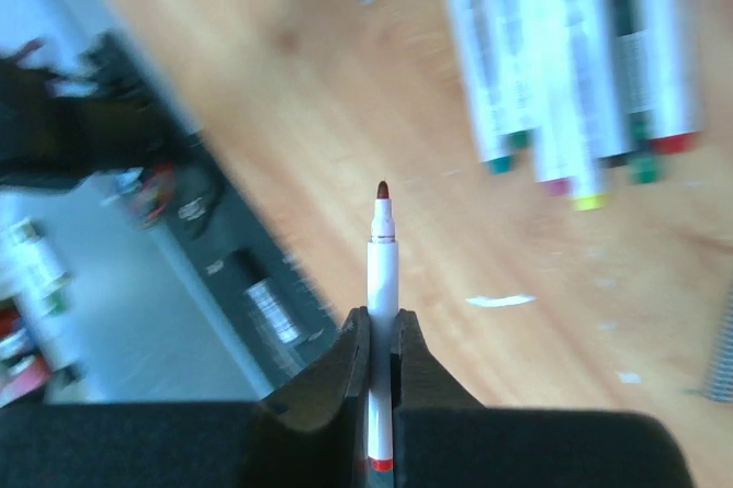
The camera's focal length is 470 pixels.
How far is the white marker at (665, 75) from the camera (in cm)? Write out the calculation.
Physical size ≈ 1.9 cm
Edges: (645, 77), (697, 74)
Size in pixels = sqrt((697 - 645)^2 + (77 - 74)^2) = 52 px
Distance from the camera = focal length * physical size / size in pixels = 470 * 1.9 / 52 = 17.2 cm
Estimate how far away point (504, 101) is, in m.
0.22
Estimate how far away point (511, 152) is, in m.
0.23
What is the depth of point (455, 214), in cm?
25.6
